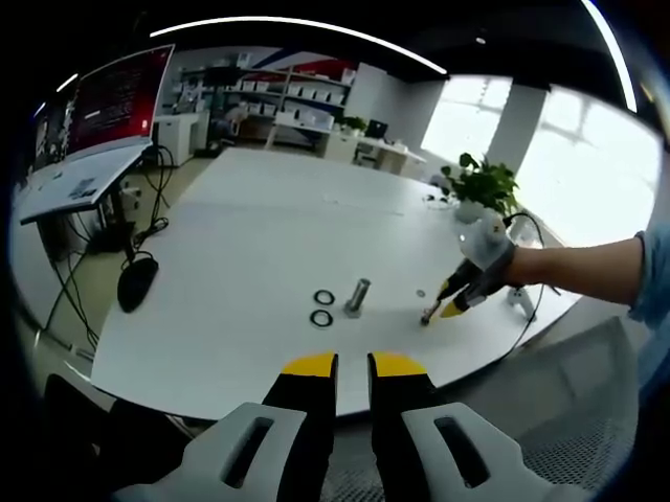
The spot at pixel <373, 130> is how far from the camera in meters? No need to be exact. About 3.74 meters.
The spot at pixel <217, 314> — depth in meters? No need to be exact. About 0.28 meters.
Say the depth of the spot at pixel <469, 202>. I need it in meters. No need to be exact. About 0.98 meters.
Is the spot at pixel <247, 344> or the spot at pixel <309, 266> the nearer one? The spot at pixel <247, 344>.
